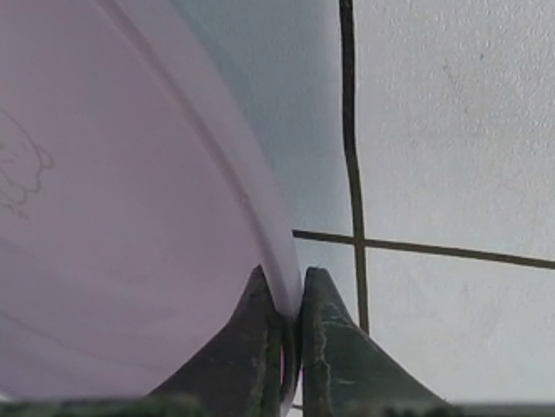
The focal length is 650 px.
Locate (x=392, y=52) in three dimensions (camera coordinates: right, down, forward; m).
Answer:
(0.023, -0.031, 0.129)

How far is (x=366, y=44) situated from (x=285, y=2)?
0.018 metres

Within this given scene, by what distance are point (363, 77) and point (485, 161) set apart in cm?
3.2

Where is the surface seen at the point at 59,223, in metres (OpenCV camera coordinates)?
(-0.060, 0.004, 0.181)

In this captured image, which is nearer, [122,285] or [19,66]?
[19,66]

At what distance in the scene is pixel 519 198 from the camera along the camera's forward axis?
14.2cm

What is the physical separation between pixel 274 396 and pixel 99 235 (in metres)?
0.108

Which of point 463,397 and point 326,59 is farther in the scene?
point 463,397

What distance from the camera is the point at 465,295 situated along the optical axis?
0.167 m

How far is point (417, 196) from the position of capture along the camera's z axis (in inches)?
5.95

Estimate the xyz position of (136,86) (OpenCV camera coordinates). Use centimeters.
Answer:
(-3.0, -2.6, 13.9)

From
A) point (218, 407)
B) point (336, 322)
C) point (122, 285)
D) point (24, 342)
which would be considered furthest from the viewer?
point (24, 342)

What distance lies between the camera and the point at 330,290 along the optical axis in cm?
12.7

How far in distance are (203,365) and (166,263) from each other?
0.083 metres

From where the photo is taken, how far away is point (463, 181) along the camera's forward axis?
0.144 m

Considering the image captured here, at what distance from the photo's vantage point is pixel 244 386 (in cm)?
8.2

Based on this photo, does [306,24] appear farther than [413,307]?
No

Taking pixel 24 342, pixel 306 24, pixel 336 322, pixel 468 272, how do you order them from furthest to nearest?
pixel 24 342
pixel 468 272
pixel 306 24
pixel 336 322

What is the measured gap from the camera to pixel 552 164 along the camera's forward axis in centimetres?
13.4

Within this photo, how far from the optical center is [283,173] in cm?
15.9

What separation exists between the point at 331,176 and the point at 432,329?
0.057m

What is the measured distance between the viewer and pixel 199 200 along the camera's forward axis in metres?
0.149

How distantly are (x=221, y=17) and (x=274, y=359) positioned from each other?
7.4 cm
